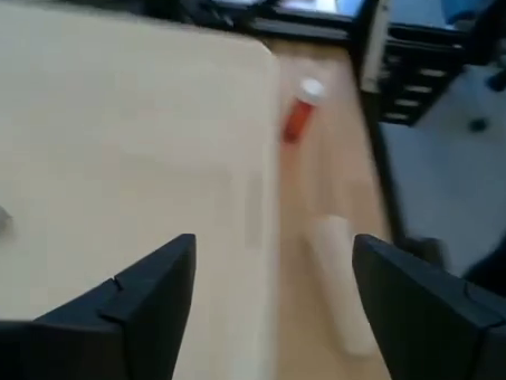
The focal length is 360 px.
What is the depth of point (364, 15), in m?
0.630
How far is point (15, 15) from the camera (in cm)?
30.2
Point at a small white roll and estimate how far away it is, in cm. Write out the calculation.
Position in the image: (330, 234)
Edges: (326, 215), (355, 354)
Span in pixels = sqrt((355 - 326)^2 + (354 - 215)^2) = 142 px
Actual span: about 16.8 cm
Distance from the camera = focal length * actual span / span in pixels = 360 * 16.8 / 142 = 42.6 cm
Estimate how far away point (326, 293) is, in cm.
44.8
